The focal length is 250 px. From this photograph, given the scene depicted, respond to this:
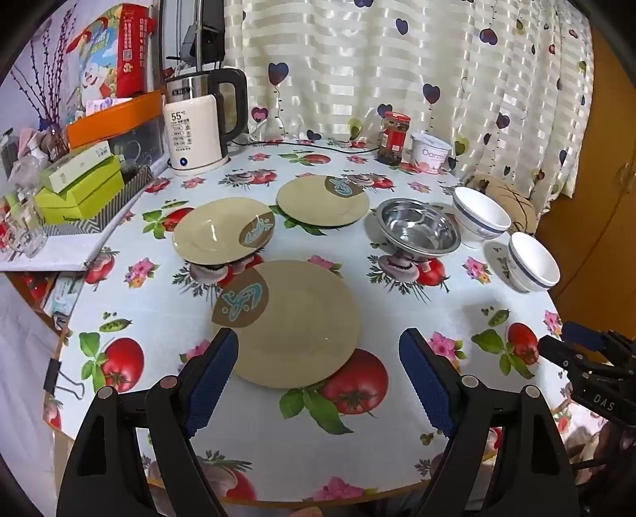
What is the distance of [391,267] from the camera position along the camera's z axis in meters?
0.30

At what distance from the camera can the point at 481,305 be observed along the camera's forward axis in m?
0.27

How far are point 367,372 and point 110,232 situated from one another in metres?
0.47

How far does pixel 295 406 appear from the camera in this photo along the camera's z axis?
18.5cm

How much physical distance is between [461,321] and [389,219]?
0.17 m

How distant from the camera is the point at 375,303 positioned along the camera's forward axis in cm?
26.6

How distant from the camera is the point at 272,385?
0.19m

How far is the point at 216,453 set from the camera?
146 millimetres

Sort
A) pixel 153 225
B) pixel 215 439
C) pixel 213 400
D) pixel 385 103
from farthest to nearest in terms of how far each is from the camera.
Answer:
pixel 385 103 → pixel 153 225 → pixel 215 439 → pixel 213 400

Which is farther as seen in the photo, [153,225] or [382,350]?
[153,225]

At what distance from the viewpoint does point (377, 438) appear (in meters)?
0.17

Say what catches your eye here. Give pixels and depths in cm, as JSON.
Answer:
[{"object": "white kettle", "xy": [199, 123], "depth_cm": 40.2}, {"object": "steel bowl", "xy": [417, 229], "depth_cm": 35.1}, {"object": "yogurt tub", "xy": [429, 153], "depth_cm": 51.6}, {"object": "red-lidded jar", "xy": [394, 137], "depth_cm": 50.5}]

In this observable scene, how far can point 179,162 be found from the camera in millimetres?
447

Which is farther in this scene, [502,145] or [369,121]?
[502,145]

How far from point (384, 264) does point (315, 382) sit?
7.07 inches

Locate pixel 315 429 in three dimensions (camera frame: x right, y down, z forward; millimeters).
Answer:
(-1, 135, 171)

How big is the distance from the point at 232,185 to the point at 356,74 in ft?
1.48

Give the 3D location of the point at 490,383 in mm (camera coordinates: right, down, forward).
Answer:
(189, 126, 193)
